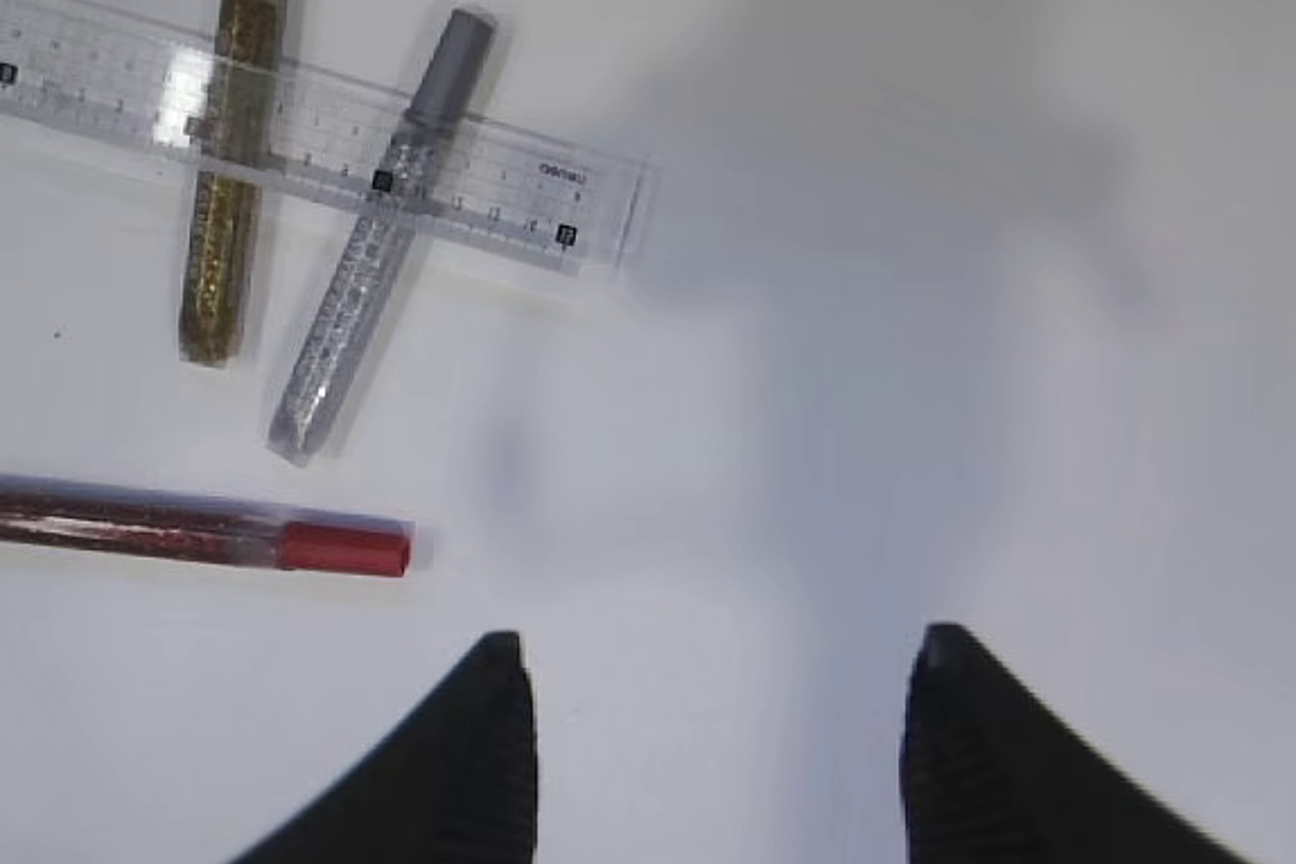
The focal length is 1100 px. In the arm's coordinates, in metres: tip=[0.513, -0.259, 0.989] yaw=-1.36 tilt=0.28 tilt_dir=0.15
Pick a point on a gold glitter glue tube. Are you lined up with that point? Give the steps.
Gold glitter glue tube: pixel (249, 30)
Spot straight below the gripper: (689, 417)
Error right in the image ≈ -0.117 m
Error up in the image ≈ 0.104 m
Image right, in the arm's axes = (cos(yaw), sin(yaw)) = (cos(-1.36), sin(-1.36)) = (0.209, -0.978)
Image up, in the arm's axes = (-sin(yaw), cos(yaw)) = (0.978, 0.209)
Move = error right × image right + error up × image up = -0.117 × (0.209, -0.978) + 0.104 × (0.978, 0.209) = (0.077, 0.136) m
New position = tip + move = (0.513, -0.259) + (0.077, 0.136) = (0.590, -0.123) m
Length of the move = √(0.077² + 0.136²) = 0.156 m
Lined up (within 0.02 m)? 0.156 ≥ 0.02, so no
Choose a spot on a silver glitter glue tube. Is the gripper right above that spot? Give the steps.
Silver glitter glue tube: pixel (378, 244)
Spot straight below the gripper: (689, 417)
Error right in the image ≈ -0.085 m
Error up in the image ≈ 0.048 m
Image right, in the arm's axes = (cos(yaw), sin(yaw)) = (cos(-1.36), sin(-1.36)) = (0.209, -0.978)
Image up, in the arm's axes = (-sin(yaw), cos(yaw)) = (0.978, 0.209)
Move = error right × image right + error up × image up = -0.085 × (0.209, -0.978) + 0.048 × (0.978, 0.209) = (0.029, 0.093) m
New position = tip + move = (0.513, -0.259) + (0.029, 0.093) = (0.542, -0.166) m
Length of the move = √(0.029² + 0.093²) = 0.097 m
Lined up (within 0.02 m)? 0.097 ≥ 0.02, so no
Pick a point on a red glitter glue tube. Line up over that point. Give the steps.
Red glitter glue tube: pixel (62, 515)
Spot straight below the gripper: (689, 417)
Error right in the image ≈ -0.170 m
Error up in the image ≈ -0.025 m
Image right, in the arm's axes = (cos(yaw), sin(yaw)) = (cos(-1.36), sin(-1.36)) = (0.209, -0.978)
Image up, in the arm's axes = (-sin(yaw), cos(yaw)) = (0.978, 0.209)
Move = error right × image right + error up × image up = -0.170 × (0.209, -0.978) + (-0.025) × (0.978, 0.209) = (-0.060, 0.161) m
New position = tip + move = (0.513, -0.259) + (-0.060, 0.161) = (0.453, -0.098) m
Length of the move = √((-0.060)² + 0.161²) = 0.172 m
Lined up before moving (within 0.02 m)? 0.172 ≥ 0.02, so no
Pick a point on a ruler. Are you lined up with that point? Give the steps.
Ruler: pixel (93, 73)
Spot straight below the gripper: (689, 417)
Error right in the image ≈ -0.162 m
Error up in the image ≈ 0.094 m
Image right, in the arm's axes = (cos(yaw), sin(yaw)) = (cos(-1.36), sin(-1.36)) = (0.209, -0.978)
Image up, in the arm's axes = (-sin(yaw), cos(yaw)) = (0.978, 0.209)
Move = error right × image right + error up × image up = -0.162 × (0.209, -0.978) + 0.094 × (0.978, 0.209) = (0.058, 0.178) m
New position = tip + move = (0.513, -0.259) + (0.058, 0.178) = (0.571, -0.081) m
Length of the move = √(0.058² + 0.178²) = 0.187 m
Lined up (within 0.02 m)? 0.187 ≥ 0.02, so no
